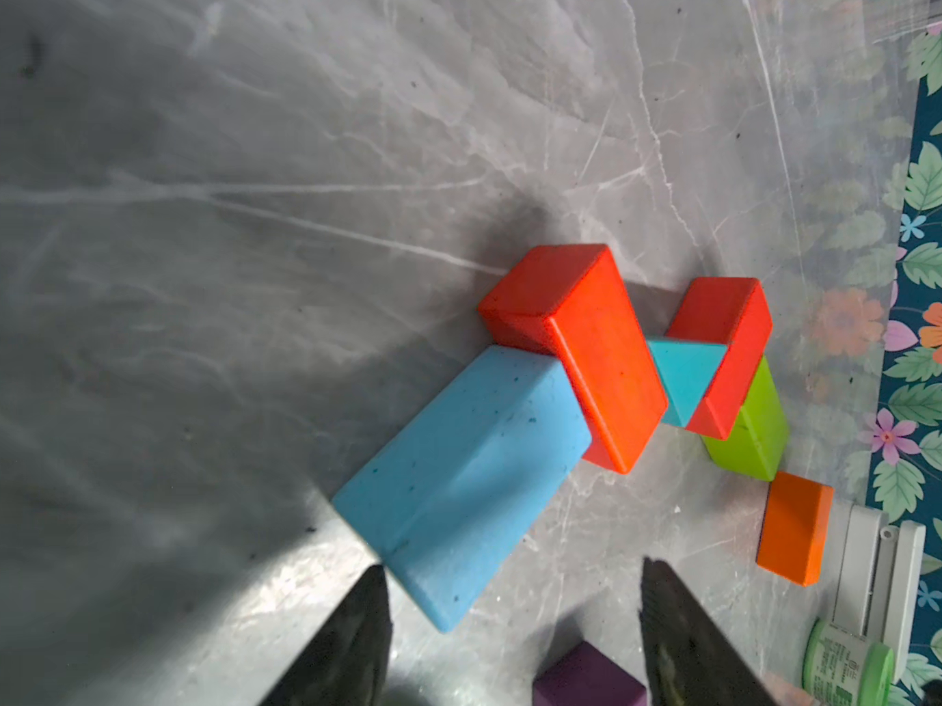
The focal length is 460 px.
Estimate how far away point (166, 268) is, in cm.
8.4
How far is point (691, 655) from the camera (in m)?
0.07
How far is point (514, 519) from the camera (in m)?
0.11
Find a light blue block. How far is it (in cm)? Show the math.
Location: (445, 499)
Edge pixels: (388, 567), (571, 387)
Span in the image = √((571 - 388)² + (567 - 387)²) = 257 px
True span ≈ 5.5 cm
Depth = focal length · true span / span in the image = 460 · 5.5 / 257 = 9.8 cm
